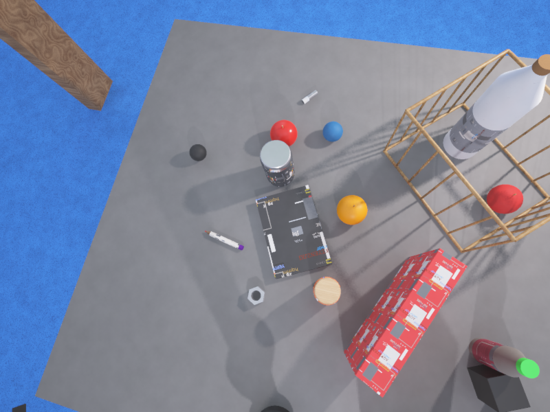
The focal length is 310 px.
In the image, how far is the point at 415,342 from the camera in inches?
21.14

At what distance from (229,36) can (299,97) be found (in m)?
0.32

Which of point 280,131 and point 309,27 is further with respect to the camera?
point 309,27

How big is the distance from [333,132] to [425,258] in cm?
38.5

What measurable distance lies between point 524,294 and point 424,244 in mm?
238

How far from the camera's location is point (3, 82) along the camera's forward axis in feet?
6.61

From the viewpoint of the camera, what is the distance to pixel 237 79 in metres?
0.94

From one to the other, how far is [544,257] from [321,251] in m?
0.52

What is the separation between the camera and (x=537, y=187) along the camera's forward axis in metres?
0.76

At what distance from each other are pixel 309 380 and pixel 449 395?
1.007 feet

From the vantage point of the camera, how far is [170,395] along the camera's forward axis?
0.74m

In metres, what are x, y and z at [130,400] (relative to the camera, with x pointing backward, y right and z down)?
(-0.748, -0.350, 0.473)

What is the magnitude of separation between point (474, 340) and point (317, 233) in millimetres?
420

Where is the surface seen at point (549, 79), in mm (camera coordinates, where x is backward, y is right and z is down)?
(-832, 741, -340)

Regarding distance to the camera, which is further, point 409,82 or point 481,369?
point 409,82

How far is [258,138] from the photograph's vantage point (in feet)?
2.90

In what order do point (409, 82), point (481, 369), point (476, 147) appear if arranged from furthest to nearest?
point (409, 82) > point (476, 147) > point (481, 369)

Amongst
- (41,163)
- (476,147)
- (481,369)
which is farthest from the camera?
(41,163)

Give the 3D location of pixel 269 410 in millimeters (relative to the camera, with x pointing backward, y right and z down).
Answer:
(-682, -13, 454)

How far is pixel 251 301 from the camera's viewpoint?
2.475 feet

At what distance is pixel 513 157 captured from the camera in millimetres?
782

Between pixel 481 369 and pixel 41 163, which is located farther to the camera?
pixel 41 163

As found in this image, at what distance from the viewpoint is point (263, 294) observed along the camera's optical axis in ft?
2.48
